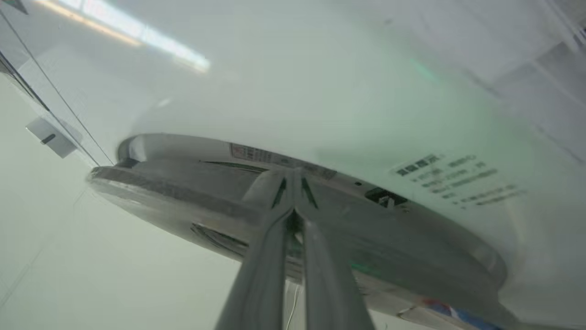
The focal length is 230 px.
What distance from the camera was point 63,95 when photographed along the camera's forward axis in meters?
0.149

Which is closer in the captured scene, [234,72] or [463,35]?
[463,35]

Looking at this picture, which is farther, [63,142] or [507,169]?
[63,142]

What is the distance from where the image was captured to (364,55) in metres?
0.063

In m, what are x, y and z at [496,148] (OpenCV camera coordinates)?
(0.072, -0.005, 0.077)

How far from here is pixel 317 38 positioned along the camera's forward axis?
0.203 ft

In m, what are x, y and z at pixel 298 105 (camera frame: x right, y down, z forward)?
(0.003, -0.022, 0.087)

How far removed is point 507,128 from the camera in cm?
7.0

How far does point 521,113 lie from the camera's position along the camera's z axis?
0.065 meters

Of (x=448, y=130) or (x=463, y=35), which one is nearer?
(x=463, y=35)

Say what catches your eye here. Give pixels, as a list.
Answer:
- door [182, 201]

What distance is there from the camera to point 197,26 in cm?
6.9

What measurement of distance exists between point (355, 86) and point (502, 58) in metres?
0.038

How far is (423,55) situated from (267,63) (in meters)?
0.046

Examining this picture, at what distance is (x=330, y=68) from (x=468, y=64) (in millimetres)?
37

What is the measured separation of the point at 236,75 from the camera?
8.4 centimetres

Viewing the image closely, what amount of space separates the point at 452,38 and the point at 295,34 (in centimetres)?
4.1

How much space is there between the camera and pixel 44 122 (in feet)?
0.786
